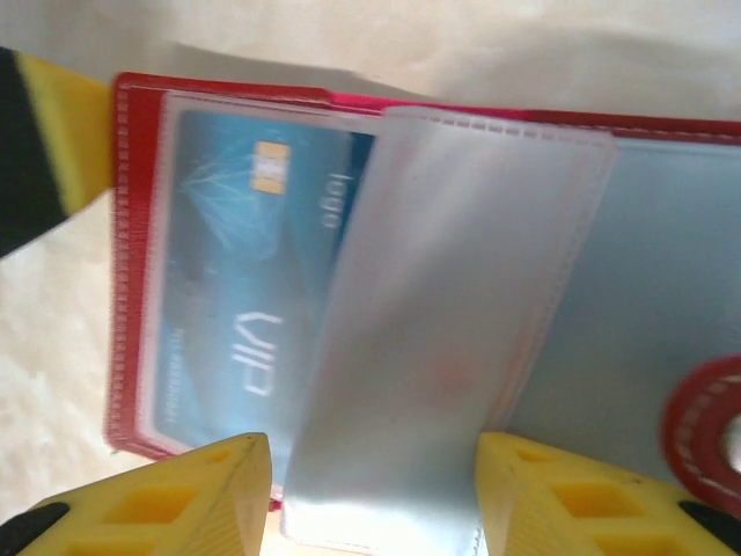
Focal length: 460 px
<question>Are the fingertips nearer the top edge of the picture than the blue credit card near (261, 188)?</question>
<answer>no</answer>
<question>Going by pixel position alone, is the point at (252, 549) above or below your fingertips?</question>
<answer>below</answer>
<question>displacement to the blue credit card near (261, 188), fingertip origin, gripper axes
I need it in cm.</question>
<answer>left 2.6 cm, up 4.7 cm, forward 3.5 cm</answer>
